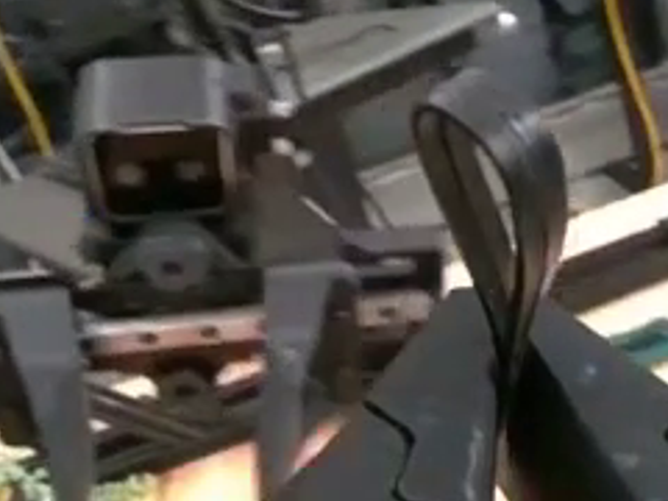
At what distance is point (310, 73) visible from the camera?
1.393m

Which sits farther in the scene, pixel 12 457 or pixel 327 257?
pixel 12 457

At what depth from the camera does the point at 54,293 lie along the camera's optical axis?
289 mm

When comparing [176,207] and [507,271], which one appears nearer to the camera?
[507,271]

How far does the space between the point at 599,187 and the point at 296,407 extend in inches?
119.62

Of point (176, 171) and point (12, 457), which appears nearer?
point (176, 171)

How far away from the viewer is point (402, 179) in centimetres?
386.2

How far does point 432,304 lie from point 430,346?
0.236 metres

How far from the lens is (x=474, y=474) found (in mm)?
64

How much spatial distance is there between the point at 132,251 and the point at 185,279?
0.064ft

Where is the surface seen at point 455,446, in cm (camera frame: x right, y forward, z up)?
(0.9, 6.8, -1.4)

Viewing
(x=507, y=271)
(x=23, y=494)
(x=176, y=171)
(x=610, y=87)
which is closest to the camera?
(x=507, y=271)

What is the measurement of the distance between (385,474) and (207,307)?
0.833ft

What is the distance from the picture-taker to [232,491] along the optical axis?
0.731 m

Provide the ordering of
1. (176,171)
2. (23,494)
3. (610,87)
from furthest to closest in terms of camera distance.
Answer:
(610,87) > (23,494) > (176,171)

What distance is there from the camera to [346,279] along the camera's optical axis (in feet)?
0.975

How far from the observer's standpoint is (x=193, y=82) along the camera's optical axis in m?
0.298

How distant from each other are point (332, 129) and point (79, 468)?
1.093 m

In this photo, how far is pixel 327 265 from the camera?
11.82 inches

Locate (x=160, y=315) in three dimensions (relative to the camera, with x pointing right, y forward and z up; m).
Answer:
(-0.057, 0.315, -0.021)

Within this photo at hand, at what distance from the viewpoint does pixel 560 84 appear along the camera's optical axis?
412.2 centimetres

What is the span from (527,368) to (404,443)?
2.3 cm

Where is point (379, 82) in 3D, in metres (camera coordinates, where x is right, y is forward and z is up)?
(0.071, 1.346, 0.254)
